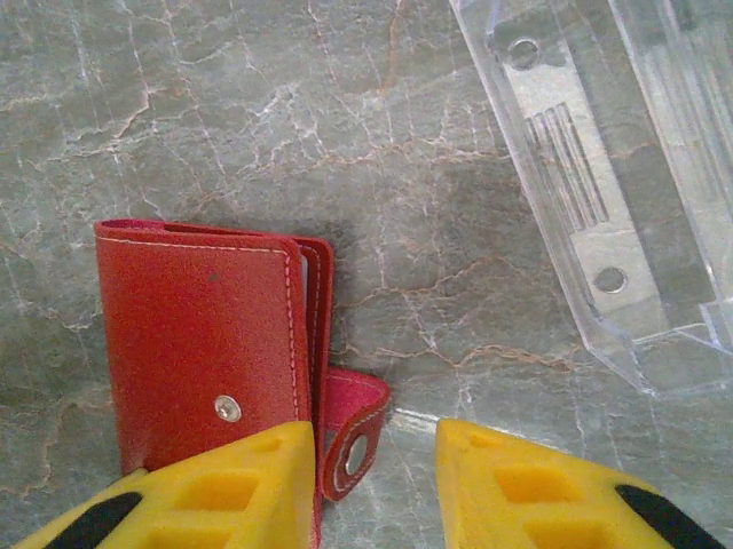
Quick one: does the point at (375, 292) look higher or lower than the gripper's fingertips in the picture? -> Higher.
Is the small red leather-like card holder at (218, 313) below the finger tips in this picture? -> No.
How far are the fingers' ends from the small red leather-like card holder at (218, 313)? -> 58 mm.
